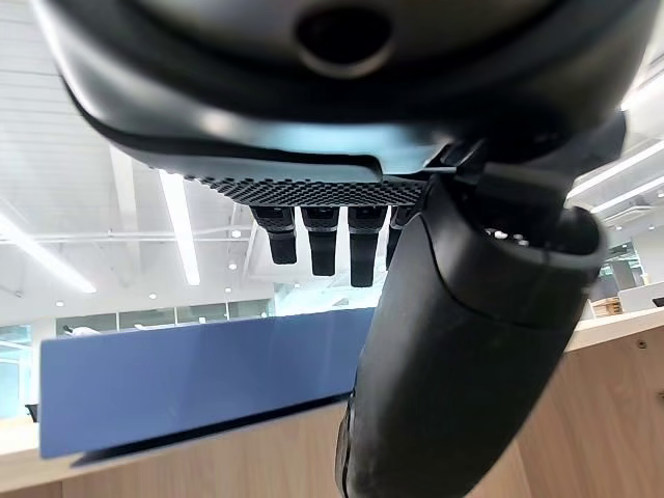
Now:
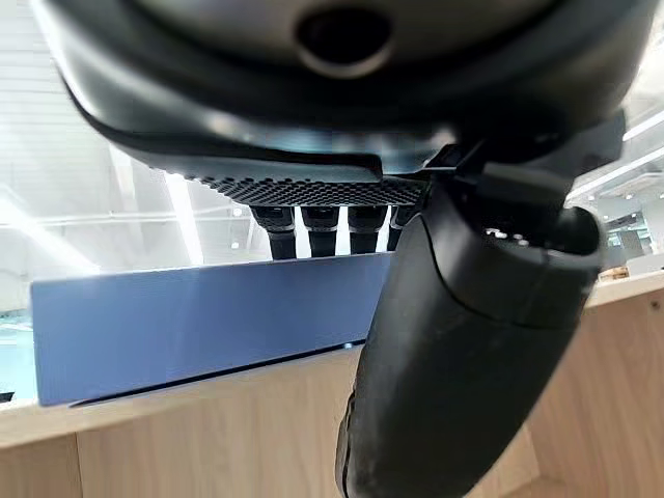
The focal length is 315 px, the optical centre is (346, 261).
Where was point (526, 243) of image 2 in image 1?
on the gripper
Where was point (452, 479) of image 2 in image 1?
on the gripper
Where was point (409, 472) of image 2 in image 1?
on the gripper
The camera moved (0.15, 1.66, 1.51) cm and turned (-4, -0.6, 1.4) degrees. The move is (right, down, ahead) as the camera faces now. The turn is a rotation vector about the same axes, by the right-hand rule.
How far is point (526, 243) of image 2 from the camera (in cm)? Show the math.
Match in image 1: it moves with the camera, so can't triangulate
Depth by eye ≈ 5.4 cm
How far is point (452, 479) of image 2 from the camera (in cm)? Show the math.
Match in image 1: it moves with the camera, so can't triangulate
Depth by eye ≈ 7.4 cm
